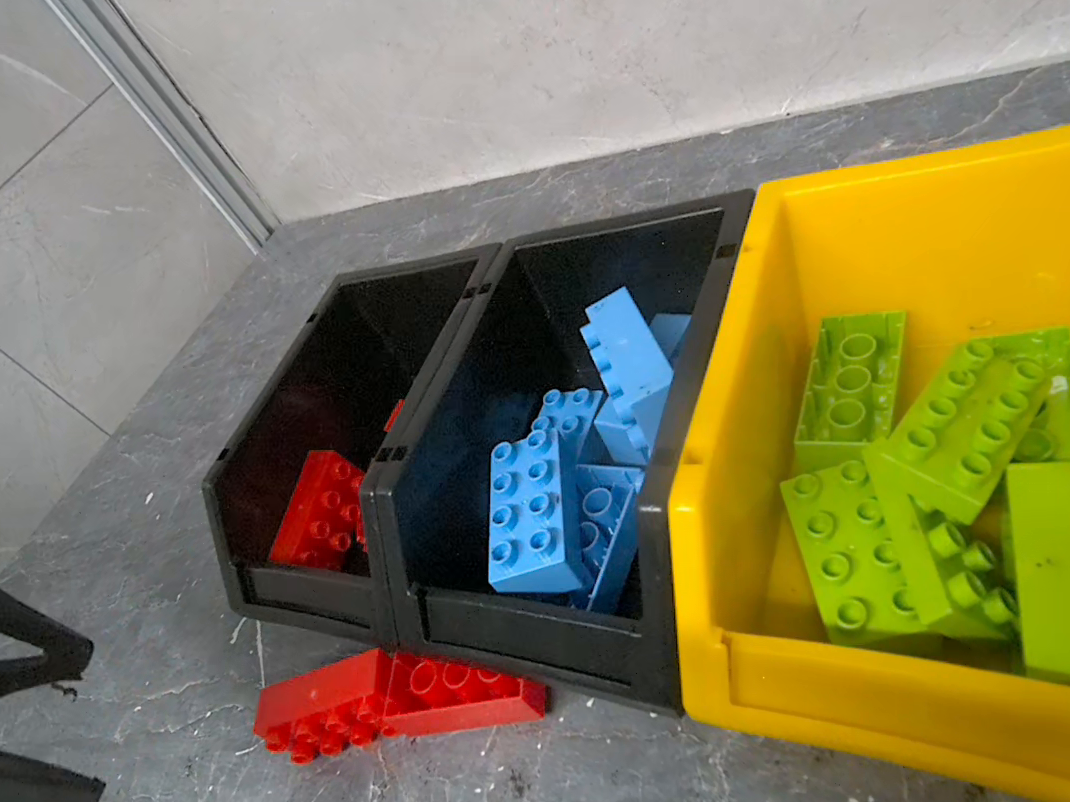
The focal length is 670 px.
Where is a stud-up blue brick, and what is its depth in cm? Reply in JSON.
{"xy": [531, 481], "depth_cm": 26.8}
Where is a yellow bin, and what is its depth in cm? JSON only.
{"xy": [1051, 227], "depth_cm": 22.2}
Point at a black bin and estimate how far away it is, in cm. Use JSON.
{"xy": [665, 252], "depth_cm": 28.6}
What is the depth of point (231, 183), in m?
0.76
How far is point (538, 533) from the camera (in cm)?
25.2
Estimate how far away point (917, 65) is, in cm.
39.3
